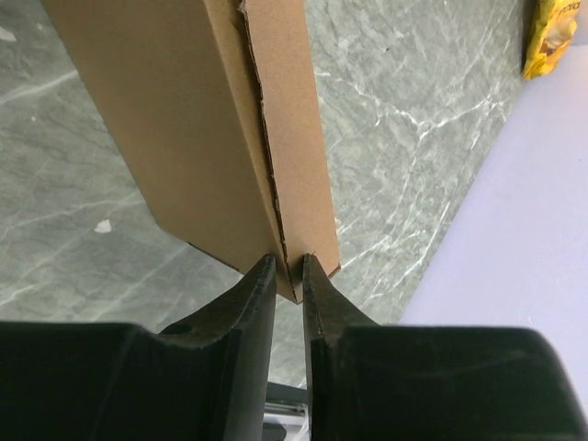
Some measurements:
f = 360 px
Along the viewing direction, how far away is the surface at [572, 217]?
Maybe 19.3 in.
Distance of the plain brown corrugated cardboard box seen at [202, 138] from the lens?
Looks like 4.9 in.
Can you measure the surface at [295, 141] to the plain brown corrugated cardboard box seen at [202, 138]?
Roughly 1.3 in in a straight line.
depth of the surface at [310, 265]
Somewhere near 5.1 in.
